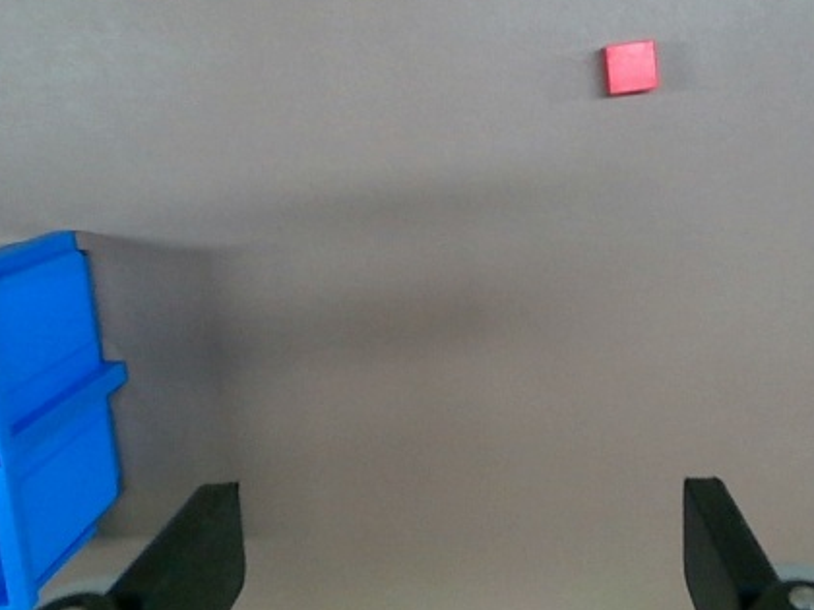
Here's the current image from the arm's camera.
Would you mind estimating how wide the small red cube is, in centimetres? A rough figure will do. Number only. 3
Looking at this photo, what's the depth of the small red cube, in centimetres? A rough figure will do. Number only. 54
How far does the blue bin at <2, 459> sit from the small red cube at <628, 62>, in centimetres? A rough figure will do. Number only. 50
